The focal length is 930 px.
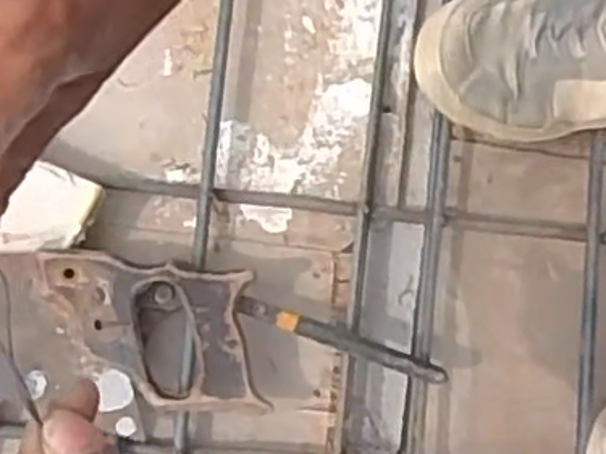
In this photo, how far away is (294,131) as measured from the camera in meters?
0.698

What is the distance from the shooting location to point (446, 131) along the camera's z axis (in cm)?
70.9

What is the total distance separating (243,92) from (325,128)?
0.067 metres

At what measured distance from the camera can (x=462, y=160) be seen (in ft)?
2.396

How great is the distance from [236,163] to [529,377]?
10.32 inches

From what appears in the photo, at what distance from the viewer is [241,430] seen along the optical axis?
0.645 m

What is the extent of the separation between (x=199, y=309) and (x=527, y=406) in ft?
0.837

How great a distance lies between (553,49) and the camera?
64.7 cm

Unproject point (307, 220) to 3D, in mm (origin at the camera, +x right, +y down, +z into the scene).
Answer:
(2, -4, 680)

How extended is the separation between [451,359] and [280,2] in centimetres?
29.4

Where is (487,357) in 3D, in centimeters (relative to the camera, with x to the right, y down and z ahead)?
(13.1, 9.5, 69.0)

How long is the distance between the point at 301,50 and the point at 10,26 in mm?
499

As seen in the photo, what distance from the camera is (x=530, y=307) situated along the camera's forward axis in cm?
70.5

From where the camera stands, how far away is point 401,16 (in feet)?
2.382

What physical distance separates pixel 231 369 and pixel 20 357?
0.141 meters

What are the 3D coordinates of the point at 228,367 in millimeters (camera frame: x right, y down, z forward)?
(-49, 92, 602)

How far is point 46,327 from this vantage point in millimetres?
597

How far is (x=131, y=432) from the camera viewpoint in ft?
1.971
